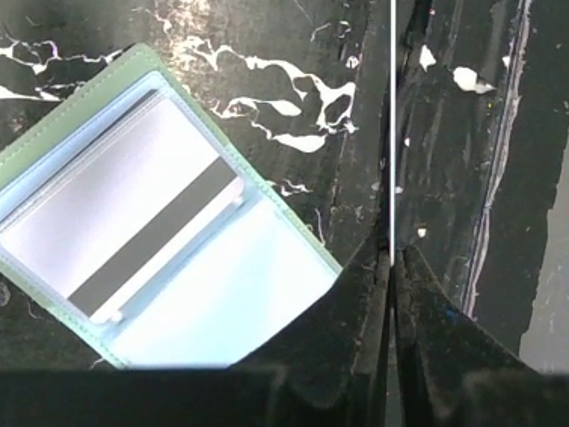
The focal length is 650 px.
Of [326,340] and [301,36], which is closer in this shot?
[326,340]

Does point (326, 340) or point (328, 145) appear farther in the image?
point (328, 145)

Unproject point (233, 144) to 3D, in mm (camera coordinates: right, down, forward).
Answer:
(-23, -33, 312)

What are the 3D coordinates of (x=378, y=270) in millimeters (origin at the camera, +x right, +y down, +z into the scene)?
(17, 10, 117)

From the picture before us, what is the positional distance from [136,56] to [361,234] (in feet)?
0.474

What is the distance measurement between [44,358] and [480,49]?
0.880 ft

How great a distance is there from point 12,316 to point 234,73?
0.452ft

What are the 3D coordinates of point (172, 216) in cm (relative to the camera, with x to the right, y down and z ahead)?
(-4.7, 0.1, 29.7)

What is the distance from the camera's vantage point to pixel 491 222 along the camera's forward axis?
37.7cm

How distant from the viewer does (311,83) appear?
0.321 metres

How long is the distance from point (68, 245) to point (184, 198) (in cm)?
4.9

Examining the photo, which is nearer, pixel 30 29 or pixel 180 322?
pixel 30 29

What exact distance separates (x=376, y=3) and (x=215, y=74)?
92 mm

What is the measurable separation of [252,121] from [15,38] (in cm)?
10.2

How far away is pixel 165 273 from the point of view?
302mm

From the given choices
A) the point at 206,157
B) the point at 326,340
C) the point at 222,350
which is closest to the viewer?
the point at 326,340

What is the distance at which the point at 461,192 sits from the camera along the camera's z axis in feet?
1.209

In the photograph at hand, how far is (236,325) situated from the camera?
0.320 meters

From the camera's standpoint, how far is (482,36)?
357mm

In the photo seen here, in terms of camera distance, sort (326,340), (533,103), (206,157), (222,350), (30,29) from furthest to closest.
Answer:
(533,103)
(222,350)
(206,157)
(30,29)
(326,340)

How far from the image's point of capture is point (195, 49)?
29.7 centimetres

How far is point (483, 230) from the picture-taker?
376 mm

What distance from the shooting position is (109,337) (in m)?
0.299
